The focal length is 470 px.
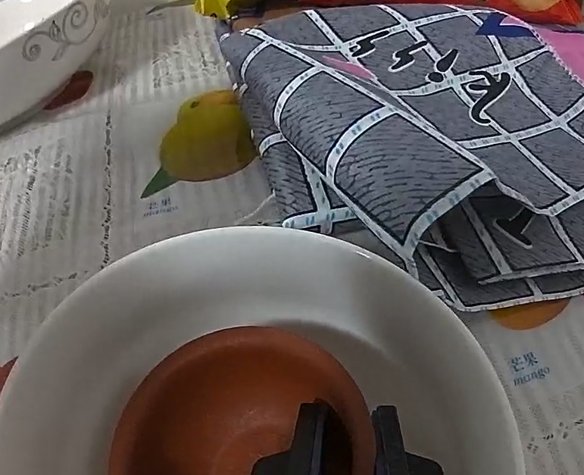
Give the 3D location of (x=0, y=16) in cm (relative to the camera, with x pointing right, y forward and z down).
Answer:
(-25.9, 31.9, -20.2)

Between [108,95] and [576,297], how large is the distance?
0.957ft

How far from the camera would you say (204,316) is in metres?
0.124

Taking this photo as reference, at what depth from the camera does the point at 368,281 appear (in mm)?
114

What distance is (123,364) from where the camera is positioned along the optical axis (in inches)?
4.56

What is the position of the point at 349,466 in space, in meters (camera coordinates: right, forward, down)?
(0.012, 0.098, 0.052)

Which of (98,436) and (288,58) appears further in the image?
(288,58)

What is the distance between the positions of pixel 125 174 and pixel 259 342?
148 mm

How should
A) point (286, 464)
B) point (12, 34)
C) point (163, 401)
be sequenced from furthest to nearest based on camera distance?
1. point (12, 34)
2. point (163, 401)
3. point (286, 464)

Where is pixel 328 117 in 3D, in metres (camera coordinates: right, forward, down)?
(0.012, 0.155, -0.041)

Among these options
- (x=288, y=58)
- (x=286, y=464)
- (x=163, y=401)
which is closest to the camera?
(x=286, y=464)

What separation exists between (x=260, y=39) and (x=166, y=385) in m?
0.163

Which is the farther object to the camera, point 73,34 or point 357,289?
point 73,34

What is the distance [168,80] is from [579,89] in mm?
244

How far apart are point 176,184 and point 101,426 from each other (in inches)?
5.31

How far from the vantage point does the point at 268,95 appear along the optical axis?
185 millimetres

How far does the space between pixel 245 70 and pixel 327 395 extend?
0.500 ft

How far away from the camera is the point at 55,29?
23.1 centimetres

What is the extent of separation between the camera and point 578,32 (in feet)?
0.810

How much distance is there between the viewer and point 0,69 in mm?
217

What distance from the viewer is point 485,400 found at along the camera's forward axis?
9.2cm

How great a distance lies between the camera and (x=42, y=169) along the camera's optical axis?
0.238 meters

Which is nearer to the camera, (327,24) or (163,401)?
(163,401)
